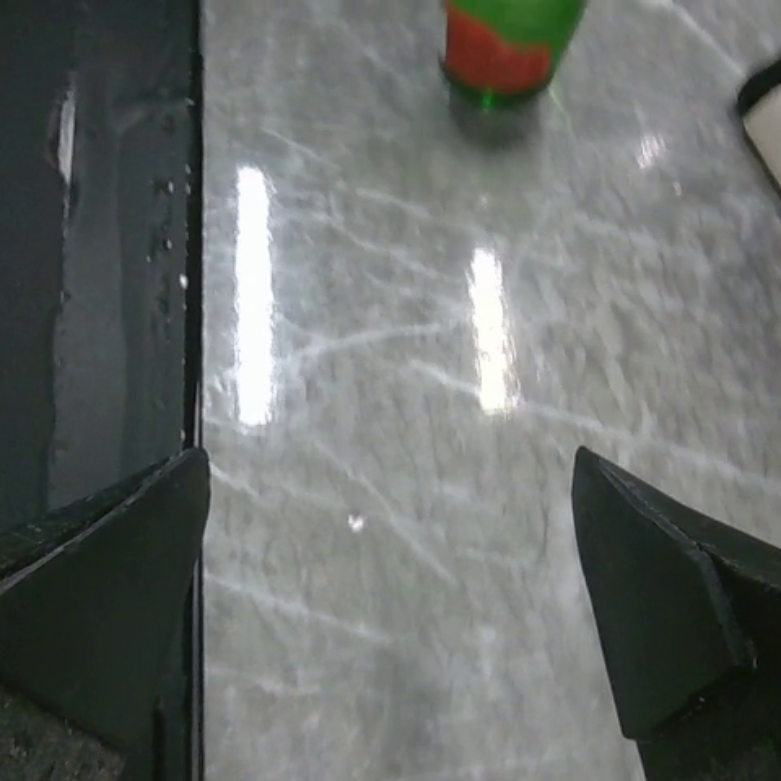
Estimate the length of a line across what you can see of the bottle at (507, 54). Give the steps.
Real size ≈ 5.5 cm
Edges: (445, 54), (562, 54)
Size in the image = 562 − 445 = 117 px
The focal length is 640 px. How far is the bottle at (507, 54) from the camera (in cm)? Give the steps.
Depth = focal length × real size / size in the image = 640 × 5.5 / 117 = 30.1 cm
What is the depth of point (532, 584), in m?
0.301
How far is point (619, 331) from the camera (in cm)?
32.7
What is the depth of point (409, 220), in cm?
33.7
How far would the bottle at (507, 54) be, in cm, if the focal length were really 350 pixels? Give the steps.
Depth = focal length × real size / size in the image = 350 × 5.5 / 117 = 16.5 cm
